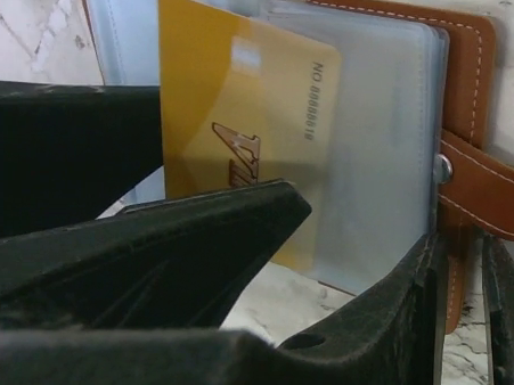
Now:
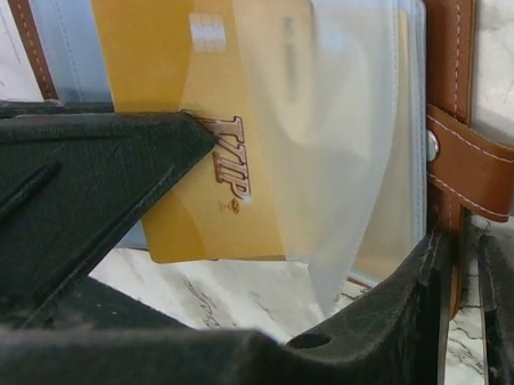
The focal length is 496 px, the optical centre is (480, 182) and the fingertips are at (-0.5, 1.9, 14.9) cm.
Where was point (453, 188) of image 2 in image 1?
[464, 208]
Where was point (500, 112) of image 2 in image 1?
[513, 143]
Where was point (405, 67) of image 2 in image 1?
[422, 96]
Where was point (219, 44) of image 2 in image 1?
[253, 69]
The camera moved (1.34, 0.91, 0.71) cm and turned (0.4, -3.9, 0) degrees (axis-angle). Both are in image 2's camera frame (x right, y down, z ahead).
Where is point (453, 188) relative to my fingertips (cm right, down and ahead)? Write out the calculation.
In image 1: (464, 208)
Lens distortion: small
Without the rotation = (464, 208) rotated by (-0.4, 3.9, 0) degrees = (498, 211)
Parallax in x = 498 - 453 = 45 px
Pixels from centre = 498 - 480 = 18 px
Depth = (focal length * move right - pixels from centre * move ahead) / parallax = (496 * 1.34 - 18 * 0.71) / 45 = (664.64 - 12.78) / 45 = 651.86 / 45 = 14.5 cm
Right of the camera = (x - centre x) * depth / focal length = (453 - 480) * 14.5 / 496 = -0.8 cm
Down from the camera = (y - centre y) * depth / focal length = (188 - 182) * 14.5 / 496 = 0.2 cm
Offset = (right, down, depth) - fingertips = (-0.8, 0.2, 14.5) - (-0.5, 1.9, 14.9) = (-0.3, -1.7, -0.4) cm
If I closed now, would that point be between the fingertips? maybe
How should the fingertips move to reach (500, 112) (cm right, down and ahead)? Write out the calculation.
In image 1: (513, 143)
Lens distortion: small
Without the rotation = (513, 143) rotated by (-0.4, 3.9, 0) degrees = (547, 146)
Parallax in x = 547 - 500 = 47 px
Pixels from centre = 547 - 480 = 67 px
Depth = (focal length * move right - pixels from centre * move ahead) / parallax = (496 * 1.34 - 67 * 0.71) / 47 = (664.64 - 47.57) / 47 = 617.07 / 47 = 13.1 cm
Right of the camera = (x - centre x) * depth / focal length = (500 - 480) * 13.1 / 496 = 0.5 cm
Down from the camera = (y - centre y) * depth / focal length = (112 - 182) * 13.1 / 496 = -1.8 cm
Offset = (right, down, depth) - fingertips = (0.5, -1.8, 13.1) - (-0.5, 1.9, 14.9) = (1.0, -3.7, -1.8) cm
If I closed now, would that point be between the fingertips? no
